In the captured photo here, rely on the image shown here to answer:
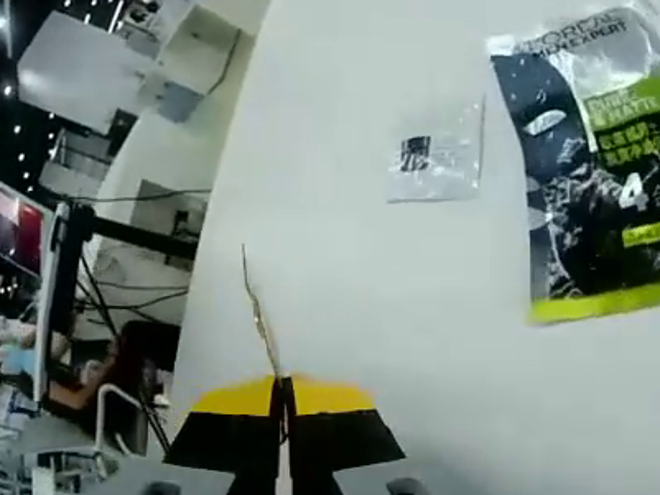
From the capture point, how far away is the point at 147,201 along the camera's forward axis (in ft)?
5.664

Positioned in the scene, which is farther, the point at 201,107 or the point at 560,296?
the point at 201,107

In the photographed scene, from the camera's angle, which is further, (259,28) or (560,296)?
(259,28)

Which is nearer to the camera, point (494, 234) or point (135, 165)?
point (494, 234)

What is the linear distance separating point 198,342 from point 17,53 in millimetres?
5109

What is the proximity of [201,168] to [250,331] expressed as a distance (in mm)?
1837

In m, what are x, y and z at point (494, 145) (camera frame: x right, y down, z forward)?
(0.091, -0.053, 0.168)

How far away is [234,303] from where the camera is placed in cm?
31.8

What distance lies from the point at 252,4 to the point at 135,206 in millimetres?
1848

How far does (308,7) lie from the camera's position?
1.300ft

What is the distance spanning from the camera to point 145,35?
111.96 inches

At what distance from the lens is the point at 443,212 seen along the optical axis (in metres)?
0.184

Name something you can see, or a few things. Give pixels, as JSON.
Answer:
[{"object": "small clear sachet", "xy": [433, 157]}, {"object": "green packet", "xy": [622, 186]}]

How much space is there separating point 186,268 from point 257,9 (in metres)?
2.096

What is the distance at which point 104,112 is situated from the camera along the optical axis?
11.811 ft

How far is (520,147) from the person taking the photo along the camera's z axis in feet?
0.497

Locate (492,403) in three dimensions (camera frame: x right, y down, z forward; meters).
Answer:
(0.076, 0.071, 0.135)

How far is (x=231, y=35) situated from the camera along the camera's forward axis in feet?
10.452
